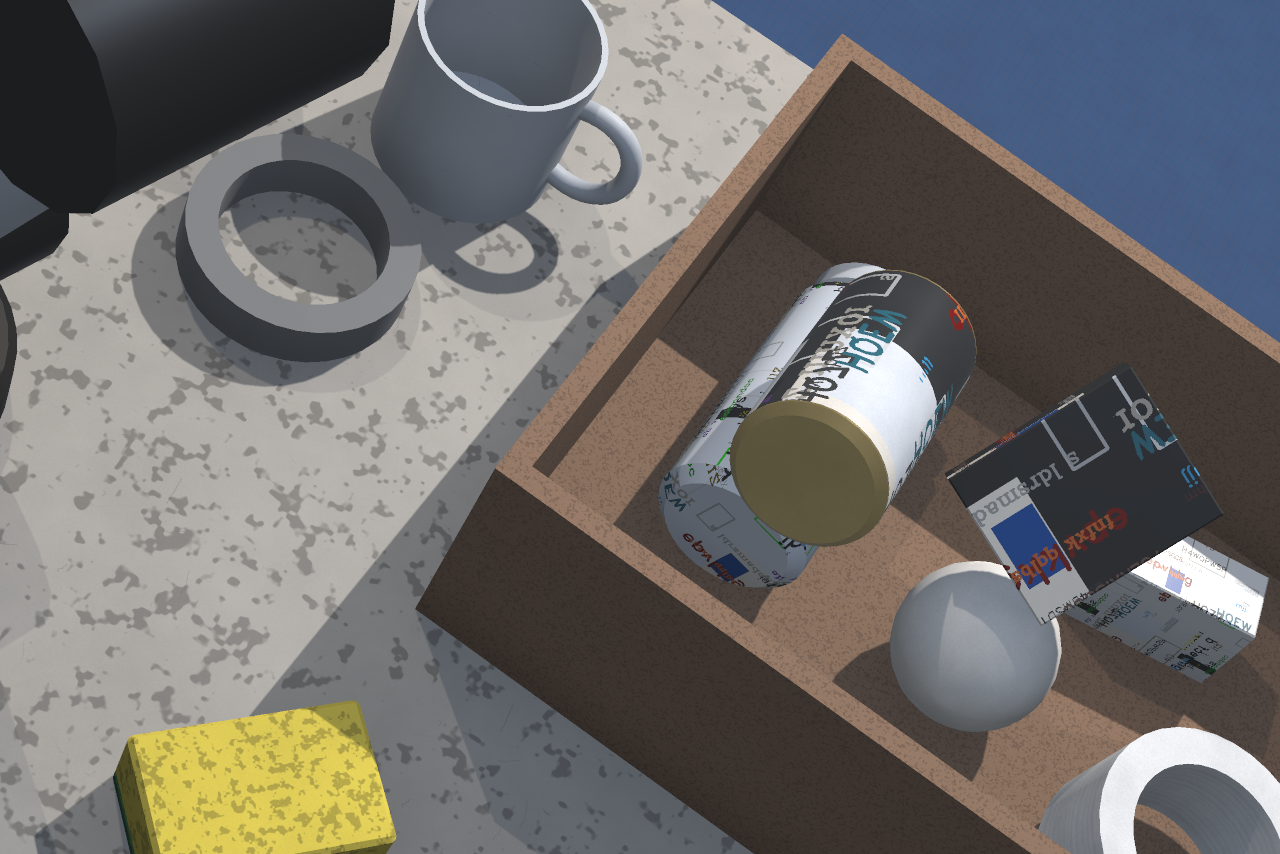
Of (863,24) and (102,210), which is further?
(863,24)

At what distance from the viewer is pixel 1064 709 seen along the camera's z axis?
1.14m

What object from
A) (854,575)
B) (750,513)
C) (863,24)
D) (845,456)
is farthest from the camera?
(863,24)

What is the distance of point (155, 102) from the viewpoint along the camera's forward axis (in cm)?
68.6

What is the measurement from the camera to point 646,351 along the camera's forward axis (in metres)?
1.17

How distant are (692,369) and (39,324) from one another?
0.963ft

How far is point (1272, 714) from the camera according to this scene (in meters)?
1.18

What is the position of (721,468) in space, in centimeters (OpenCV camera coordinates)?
(3.4, 1.7, 106.5)

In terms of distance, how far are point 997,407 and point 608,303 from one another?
0.642 ft

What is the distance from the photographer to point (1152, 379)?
1.18 m

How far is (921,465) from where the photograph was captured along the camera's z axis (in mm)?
1186

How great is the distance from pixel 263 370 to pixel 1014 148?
130.2 centimetres

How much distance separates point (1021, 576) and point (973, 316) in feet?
0.65

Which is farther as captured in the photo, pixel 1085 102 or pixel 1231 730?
pixel 1085 102

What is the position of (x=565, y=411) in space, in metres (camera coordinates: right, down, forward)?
(-0.029, -0.006, 0.991)

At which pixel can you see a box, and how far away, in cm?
[1084, 493], 104.1 cm

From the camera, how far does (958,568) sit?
1088 mm

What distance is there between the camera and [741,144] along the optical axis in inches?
49.40
